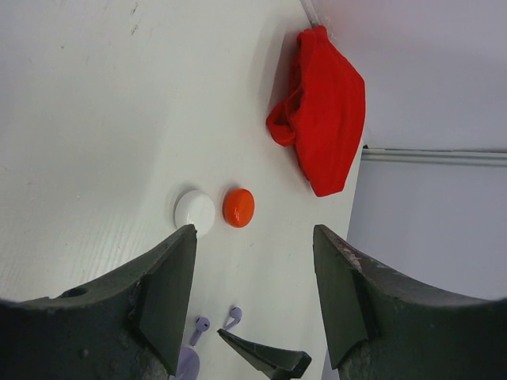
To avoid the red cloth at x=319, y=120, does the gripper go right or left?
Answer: left
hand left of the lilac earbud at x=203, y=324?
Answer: no
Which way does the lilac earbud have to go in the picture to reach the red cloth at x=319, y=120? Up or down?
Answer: up
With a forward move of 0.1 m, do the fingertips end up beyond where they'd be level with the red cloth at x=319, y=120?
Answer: no
